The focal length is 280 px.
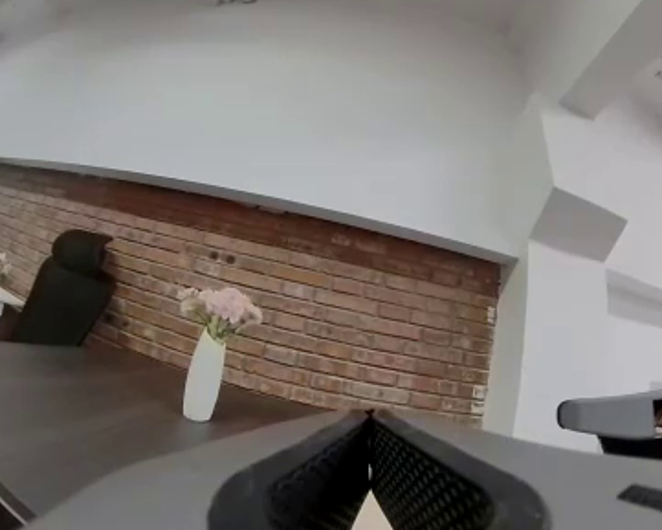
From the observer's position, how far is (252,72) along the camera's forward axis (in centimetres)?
119.4

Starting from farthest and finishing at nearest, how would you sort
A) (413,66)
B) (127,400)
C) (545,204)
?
(413,66), (545,204), (127,400)

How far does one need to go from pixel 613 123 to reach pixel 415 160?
44.80 inches

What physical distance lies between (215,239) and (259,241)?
7.29 inches

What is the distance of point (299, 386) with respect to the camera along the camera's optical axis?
940mm

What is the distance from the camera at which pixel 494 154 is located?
1069 mm

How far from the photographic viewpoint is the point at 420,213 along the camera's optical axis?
97.8 centimetres

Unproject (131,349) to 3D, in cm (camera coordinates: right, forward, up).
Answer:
(-80.2, 98.0, -32.9)

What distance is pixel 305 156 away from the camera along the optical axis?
3.432 ft

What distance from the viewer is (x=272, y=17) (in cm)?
135.5

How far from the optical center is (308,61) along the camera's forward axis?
1.219 m

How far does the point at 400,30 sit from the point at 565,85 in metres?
1.001

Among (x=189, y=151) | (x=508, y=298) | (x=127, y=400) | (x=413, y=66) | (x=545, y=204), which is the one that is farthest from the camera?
(x=413, y=66)

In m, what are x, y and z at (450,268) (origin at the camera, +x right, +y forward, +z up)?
(0.483, 1.056, -0.015)

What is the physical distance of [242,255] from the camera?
1.079m

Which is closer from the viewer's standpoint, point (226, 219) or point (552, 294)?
point (552, 294)

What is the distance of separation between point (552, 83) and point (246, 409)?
183.8 cm

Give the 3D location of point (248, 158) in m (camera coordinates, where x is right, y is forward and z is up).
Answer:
(-0.329, 1.045, 0.415)

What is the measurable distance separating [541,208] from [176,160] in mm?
1426

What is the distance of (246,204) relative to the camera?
1.140 metres

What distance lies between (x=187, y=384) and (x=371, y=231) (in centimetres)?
82.4

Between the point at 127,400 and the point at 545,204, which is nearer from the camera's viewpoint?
the point at 127,400

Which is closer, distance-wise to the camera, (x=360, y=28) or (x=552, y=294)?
(x=552, y=294)
